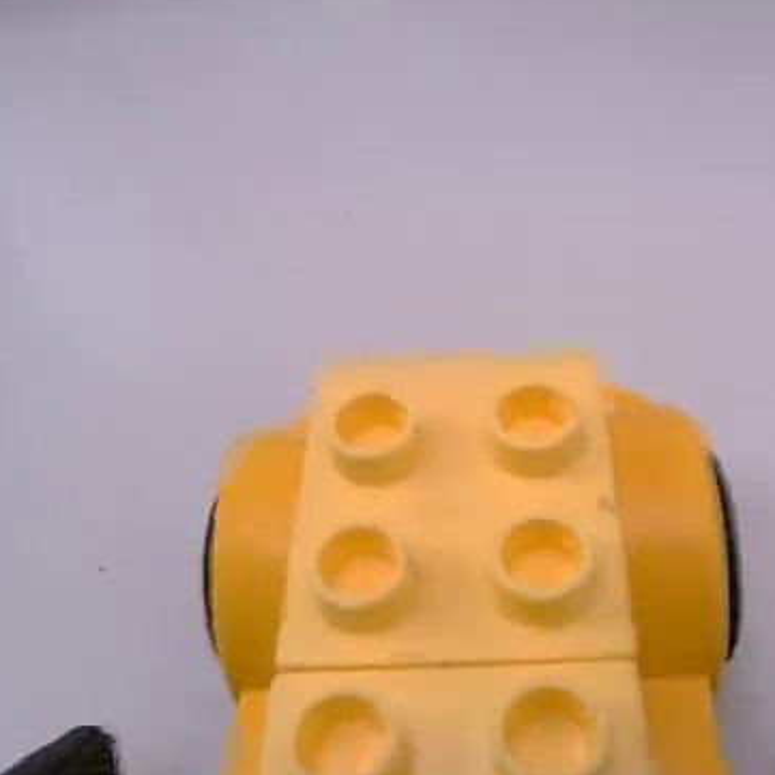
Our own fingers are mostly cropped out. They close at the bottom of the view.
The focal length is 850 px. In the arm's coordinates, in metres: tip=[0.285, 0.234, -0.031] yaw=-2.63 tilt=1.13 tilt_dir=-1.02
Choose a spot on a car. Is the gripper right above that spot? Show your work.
Car: at (454, 664)
Going straight down, the gripper lands at: (467, 769)
Offset right in the picture ≈ 0.001 m
Offset up in the picture ≈ 0.000 m
Picture right, in the arm's axes = (cos(yaw), sin(yaw)) = (cos(-2.63), sin(-2.63)) = (-0.872, -0.490)
Picture up, in the arm's axes = (-sin(yaw), cos(yaw)) = (0.490, -0.872)
Move = offset right * picture right + offset up * picture up = 0.001 * (-0.872, -0.490) + 0.000 * (0.490, -0.872) = (-0.001, 0.000) m
Goal = tip + move = (0.285, 0.234) + (-0.001, 0.000) = (0.284, 0.234) m
Distance to move = sqrt((-0.001)^2 + 0.000^2) = 0.001 m
Lined up (within 0.02 m)? 0.001 < 0.02, so yes
